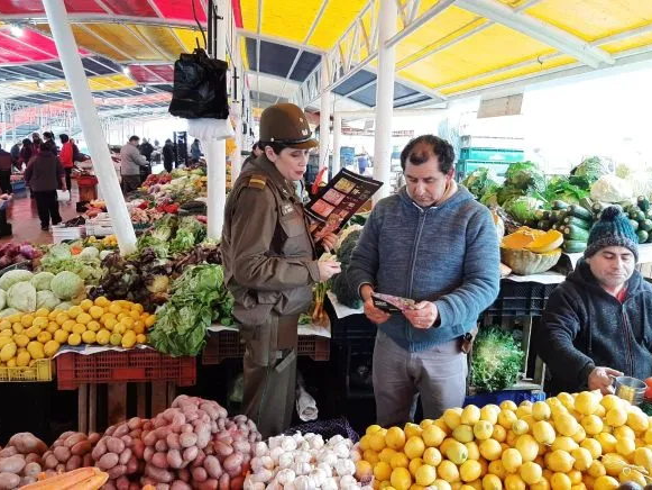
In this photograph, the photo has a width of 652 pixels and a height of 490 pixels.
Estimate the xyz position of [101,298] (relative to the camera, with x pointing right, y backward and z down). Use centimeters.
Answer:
(-144, -329, 34)

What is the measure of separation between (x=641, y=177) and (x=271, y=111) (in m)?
3.95

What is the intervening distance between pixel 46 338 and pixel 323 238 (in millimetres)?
1739

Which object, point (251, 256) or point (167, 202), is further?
point (167, 202)

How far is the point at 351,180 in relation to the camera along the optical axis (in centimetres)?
258

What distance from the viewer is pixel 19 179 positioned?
53.1 ft

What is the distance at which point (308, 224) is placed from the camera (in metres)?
2.51

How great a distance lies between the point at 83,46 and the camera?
31.0 ft

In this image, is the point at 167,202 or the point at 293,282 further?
the point at 167,202

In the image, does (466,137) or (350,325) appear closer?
(350,325)

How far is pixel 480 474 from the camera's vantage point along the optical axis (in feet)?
5.22

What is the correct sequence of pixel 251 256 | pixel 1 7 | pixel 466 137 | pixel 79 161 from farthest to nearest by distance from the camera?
pixel 79 161
pixel 466 137
pixel 1 7
pixel 251 256

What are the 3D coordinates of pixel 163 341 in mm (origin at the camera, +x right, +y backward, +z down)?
(-935, -2953, 551)

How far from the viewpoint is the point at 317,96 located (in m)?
12.6

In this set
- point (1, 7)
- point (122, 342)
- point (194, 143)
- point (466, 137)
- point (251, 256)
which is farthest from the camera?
point (194, 143)

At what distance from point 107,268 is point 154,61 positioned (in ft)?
27.6

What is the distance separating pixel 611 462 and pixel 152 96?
2427 cm

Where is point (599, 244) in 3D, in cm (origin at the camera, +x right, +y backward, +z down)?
(123, -229, 0)

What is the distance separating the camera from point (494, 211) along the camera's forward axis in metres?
4.11

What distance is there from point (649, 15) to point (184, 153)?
17038 millimetres

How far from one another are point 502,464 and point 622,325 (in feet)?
3.73

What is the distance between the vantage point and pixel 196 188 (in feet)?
26.8

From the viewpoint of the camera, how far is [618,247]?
2.24 metres
